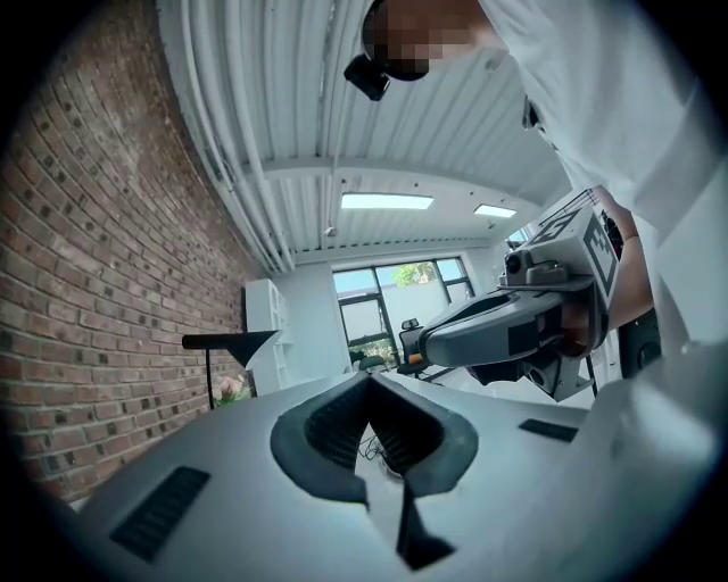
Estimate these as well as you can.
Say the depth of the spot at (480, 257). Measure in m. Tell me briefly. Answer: 4.27 meters.
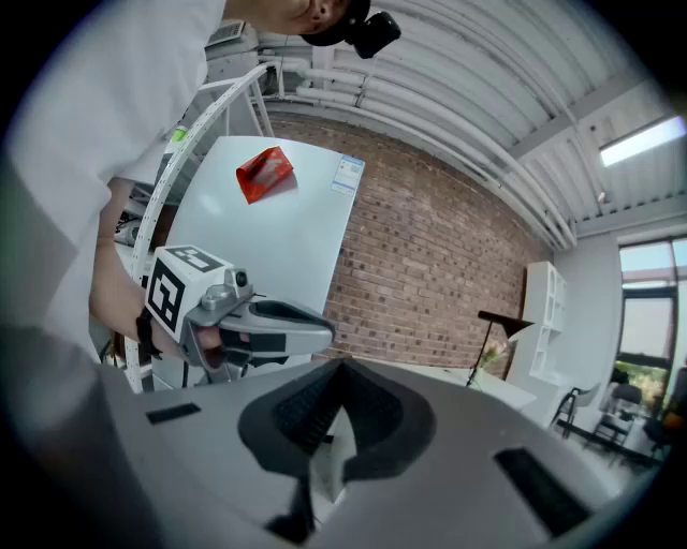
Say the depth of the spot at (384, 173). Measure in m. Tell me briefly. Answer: 1.10 meters.
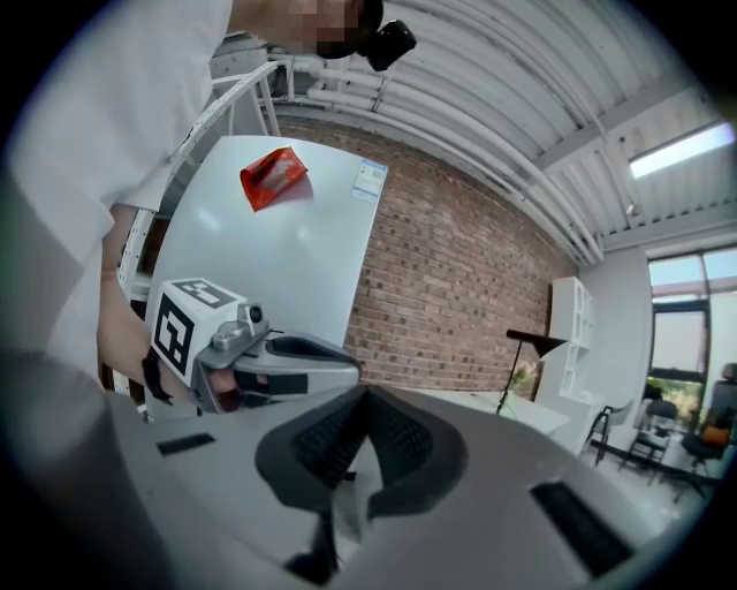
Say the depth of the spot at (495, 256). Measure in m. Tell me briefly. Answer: 1.23 meters.
